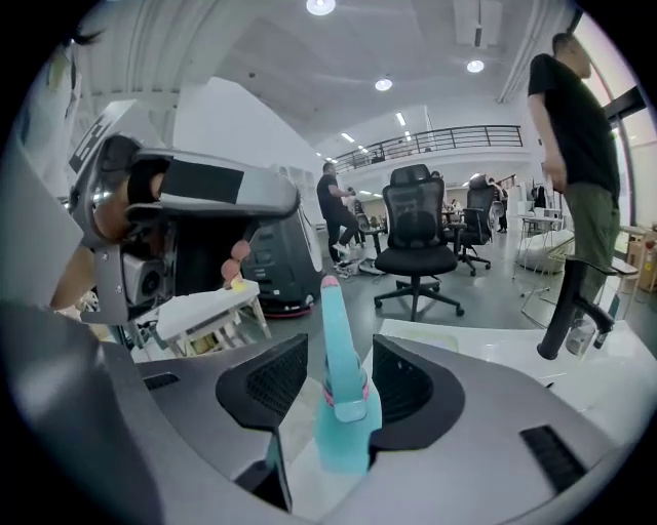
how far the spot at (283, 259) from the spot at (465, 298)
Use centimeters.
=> About 145.4 cm
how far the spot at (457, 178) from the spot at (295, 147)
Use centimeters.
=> About 537.5 cm
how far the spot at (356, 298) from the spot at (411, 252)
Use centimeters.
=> About 62.2 cm
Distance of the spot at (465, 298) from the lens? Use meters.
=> About 0.996 m
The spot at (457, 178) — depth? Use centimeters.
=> About 419.8 cm
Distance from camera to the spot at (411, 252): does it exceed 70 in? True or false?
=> False
